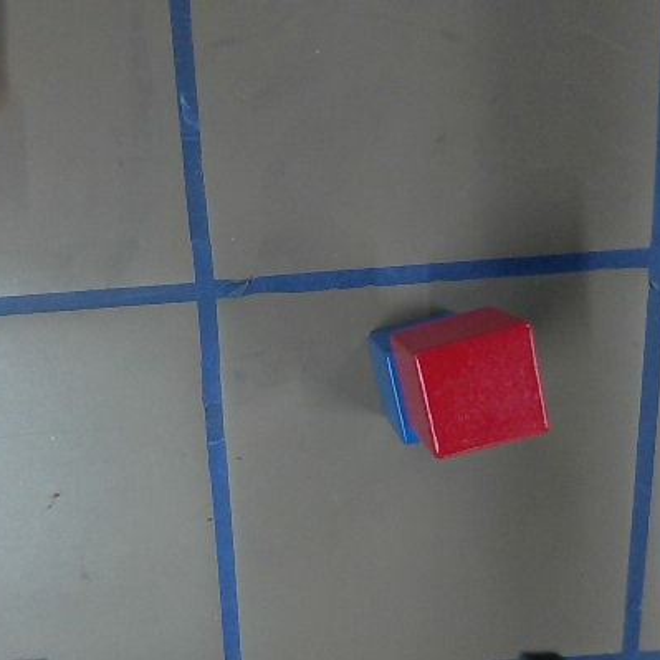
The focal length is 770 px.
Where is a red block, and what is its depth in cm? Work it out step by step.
Pixel: (470, 379)
Edges: (406, 395), (537, 366)
Apparent size = √((537 - 406)² + (395 - 366)²) = 134 px
Real size ≈ 5.5 cm
Distance from the camera = focal length · real size / apparent size = 770 · 5.5 / 134 = 31.6 cm
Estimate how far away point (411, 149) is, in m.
0.386
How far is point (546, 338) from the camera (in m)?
0.410
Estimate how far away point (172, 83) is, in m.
0.379
